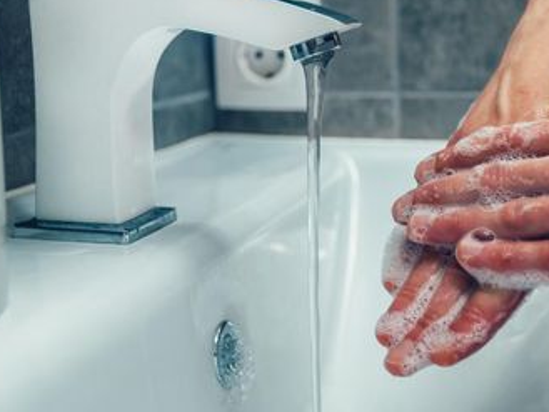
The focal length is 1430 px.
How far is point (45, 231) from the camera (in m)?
0.574
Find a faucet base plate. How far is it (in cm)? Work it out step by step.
Pixel: (95, 229)
Edges: (12, 234), (176, 219)
Size in the image = sqrt((176 - 12)^2 + (234 - 219)^2) = 165 px
Physical size: about 6.5 cm
Distance = focal length * physical size / size in the image = 1430 * 6.5 / 165 = 56.3 cm
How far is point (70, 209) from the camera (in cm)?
57.0
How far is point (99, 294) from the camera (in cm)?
50.9
